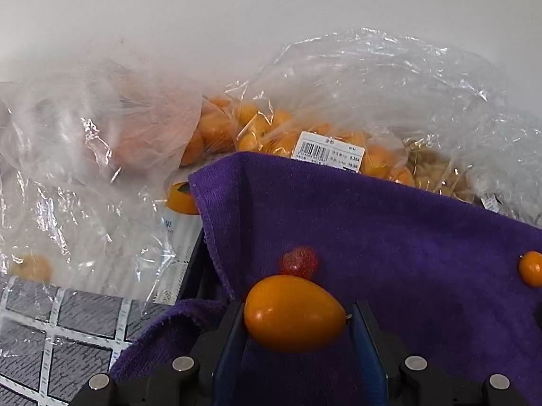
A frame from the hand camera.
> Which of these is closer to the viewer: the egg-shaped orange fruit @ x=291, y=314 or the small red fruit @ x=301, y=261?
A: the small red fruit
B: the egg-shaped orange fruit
B
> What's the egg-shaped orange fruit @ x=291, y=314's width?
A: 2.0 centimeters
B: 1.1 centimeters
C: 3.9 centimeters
C
